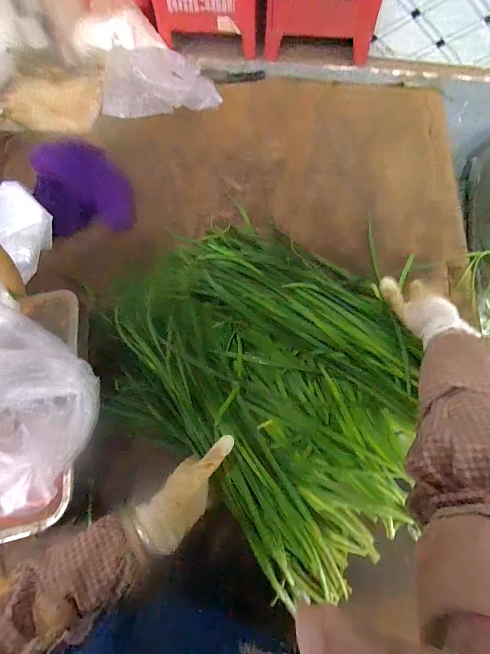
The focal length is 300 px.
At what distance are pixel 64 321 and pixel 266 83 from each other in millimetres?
891

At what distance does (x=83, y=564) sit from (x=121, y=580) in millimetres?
40

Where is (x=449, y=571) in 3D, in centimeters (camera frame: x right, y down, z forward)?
(13.5, 16.2, 19.9)

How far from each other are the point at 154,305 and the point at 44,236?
33.3 centimetres

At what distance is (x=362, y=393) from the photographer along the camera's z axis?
41.0 cm

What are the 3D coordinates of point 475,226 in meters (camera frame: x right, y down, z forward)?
(0.687, -0.300, 0.896)

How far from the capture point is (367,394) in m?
0.41

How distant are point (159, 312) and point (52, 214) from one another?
1.183 feet

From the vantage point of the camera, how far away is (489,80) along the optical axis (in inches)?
35.26

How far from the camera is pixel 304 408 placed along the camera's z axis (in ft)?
1.43

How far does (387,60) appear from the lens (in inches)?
35.58

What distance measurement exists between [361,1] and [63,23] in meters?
0.81

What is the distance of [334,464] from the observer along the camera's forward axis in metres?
0.41

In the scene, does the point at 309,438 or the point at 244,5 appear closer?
the point at 309,438

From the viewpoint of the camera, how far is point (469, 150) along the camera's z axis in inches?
38.36

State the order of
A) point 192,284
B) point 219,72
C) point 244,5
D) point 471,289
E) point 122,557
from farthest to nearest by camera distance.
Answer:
point 219,72 > point 244,5 > point 471,289 > point 192,284 > point 122,557

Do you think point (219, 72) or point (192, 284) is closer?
point (192, 284)

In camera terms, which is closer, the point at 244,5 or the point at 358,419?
the point at 358,419

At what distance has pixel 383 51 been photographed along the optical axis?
2.917ft

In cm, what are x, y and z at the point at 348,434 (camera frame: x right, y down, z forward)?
(14.2, 14.7, 41.1)

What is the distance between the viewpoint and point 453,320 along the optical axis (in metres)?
0.39

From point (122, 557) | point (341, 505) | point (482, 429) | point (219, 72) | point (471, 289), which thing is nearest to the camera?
point (482, 429)

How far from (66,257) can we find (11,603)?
0.60 m
